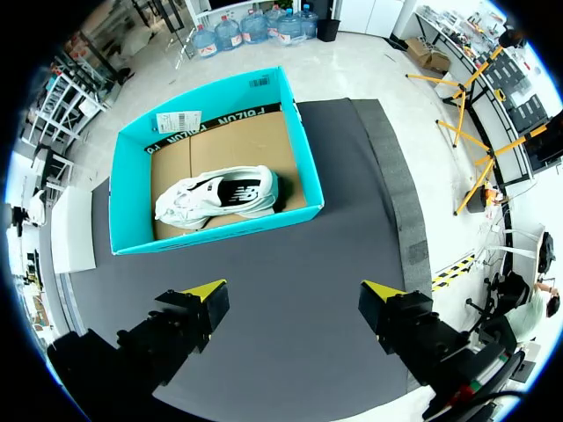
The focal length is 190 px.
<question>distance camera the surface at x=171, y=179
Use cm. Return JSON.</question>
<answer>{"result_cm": 38.9}</answer>
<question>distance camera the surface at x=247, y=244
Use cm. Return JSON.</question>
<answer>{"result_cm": 37.8}</answer>
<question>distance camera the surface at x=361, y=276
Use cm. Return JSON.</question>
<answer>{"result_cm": 37.1}</answer>
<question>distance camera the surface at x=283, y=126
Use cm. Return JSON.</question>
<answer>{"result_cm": 40.4}</answer>
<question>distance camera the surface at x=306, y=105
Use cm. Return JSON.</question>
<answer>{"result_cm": 42.1}</answer>
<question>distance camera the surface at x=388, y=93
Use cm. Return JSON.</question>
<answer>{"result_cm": 131.9}</answer>
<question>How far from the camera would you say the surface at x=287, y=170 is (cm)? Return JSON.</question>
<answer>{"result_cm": 39.2}</answer>
